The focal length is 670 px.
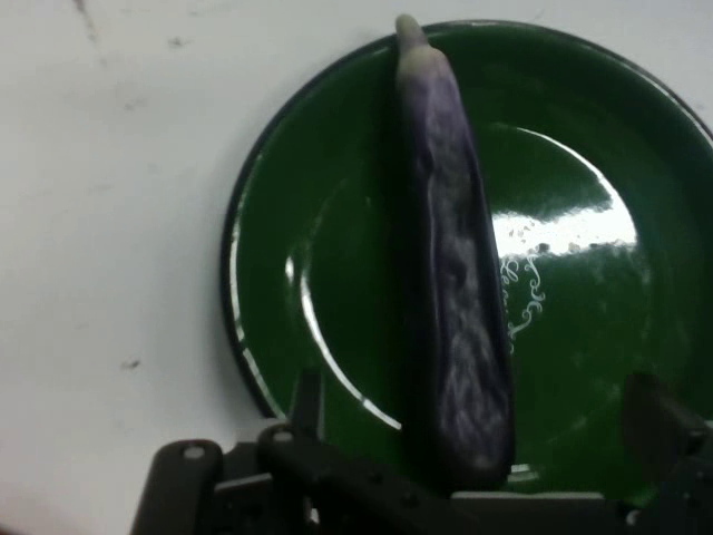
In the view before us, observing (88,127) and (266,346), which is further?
(88,127)

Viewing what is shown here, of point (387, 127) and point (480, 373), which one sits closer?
point (480, 373)

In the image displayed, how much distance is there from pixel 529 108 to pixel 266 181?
0.437 ft

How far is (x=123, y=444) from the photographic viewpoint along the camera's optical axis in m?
0.29

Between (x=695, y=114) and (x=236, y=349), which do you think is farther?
(x=695, y=114)

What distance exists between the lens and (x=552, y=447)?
28.8 cm

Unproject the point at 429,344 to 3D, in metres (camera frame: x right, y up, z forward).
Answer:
(0.029, -0.032, 0.271)

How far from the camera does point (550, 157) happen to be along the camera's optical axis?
1.074 feet

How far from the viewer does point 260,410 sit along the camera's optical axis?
0.896ft

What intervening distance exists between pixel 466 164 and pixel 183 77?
0.518 feet

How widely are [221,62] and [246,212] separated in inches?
3.98

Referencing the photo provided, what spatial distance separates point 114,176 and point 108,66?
0.206ft

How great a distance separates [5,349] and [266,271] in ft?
0.41

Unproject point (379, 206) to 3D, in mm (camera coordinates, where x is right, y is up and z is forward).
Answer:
(10, 28, 318)

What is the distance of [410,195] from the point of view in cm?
29.6

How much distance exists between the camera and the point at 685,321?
0.30m

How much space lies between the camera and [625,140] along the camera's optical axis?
0.32 metres

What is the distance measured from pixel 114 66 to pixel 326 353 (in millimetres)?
188

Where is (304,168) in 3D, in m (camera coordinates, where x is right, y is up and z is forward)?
(-0.024, 0.046, 0.313)

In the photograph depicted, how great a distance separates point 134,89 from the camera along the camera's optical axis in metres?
0.35

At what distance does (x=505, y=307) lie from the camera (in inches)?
12.04
